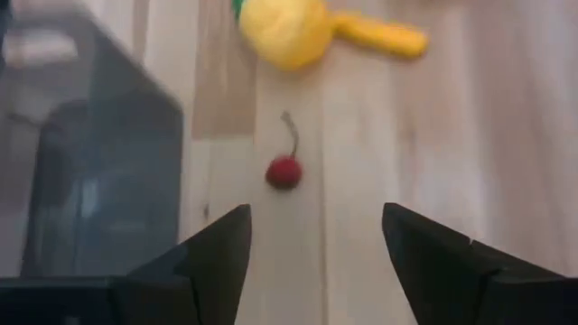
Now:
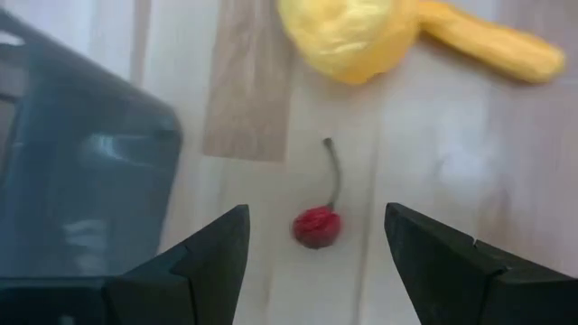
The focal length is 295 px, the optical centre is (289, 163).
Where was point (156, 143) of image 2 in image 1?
[158, 128]
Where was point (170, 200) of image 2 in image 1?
[170, 177]
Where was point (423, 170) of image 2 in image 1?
[353, 123]
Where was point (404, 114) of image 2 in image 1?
[335, 88]
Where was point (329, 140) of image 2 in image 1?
[286, 114]
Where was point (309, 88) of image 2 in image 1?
[268, 79]
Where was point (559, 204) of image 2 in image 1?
[444, 131]
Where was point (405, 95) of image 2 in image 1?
[334, 75]
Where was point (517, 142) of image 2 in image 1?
[411, 95]
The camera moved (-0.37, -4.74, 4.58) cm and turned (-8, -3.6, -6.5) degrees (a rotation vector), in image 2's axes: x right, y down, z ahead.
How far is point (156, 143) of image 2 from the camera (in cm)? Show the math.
Match in image 1: (158, 128)
Lens distortion: small
Without the rotation = (158, 128) rotated by (8, 3.6, 6.5) degrees = (183, 73)
Disparity in y = 73 - 143 = -70 px
Pixels from centre = 73 - 163 = -90 px
Depth = (focal length * move down - pixels from centre * move ahead) / disparity = (295 * (-4.74) - (-90) * 4.58) / (-70) = (-1398.3 - (-412.2)) / (-70) = -986.1 / (-70) = 14.1 cm
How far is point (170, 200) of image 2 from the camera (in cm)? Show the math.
Match in image 1: (170, 177)
Lens distortion: small
Without the rotation = (170, 177) rotated by (8, 3.6, 6.5) degrees = (192, 124)
Disparity in y = 124 - 200 = -76 px
Pixels from centre = 124 - 163 = -39 px
Depth = (focal length * move down - pixels from centre * move ahead) / disparity = (295 * (-4.74) - (-39) * 4.58) / (-76) = (-1398.3 - (-178.62)) / (-76) = -1219.68 / (-76) = 16.0 cm
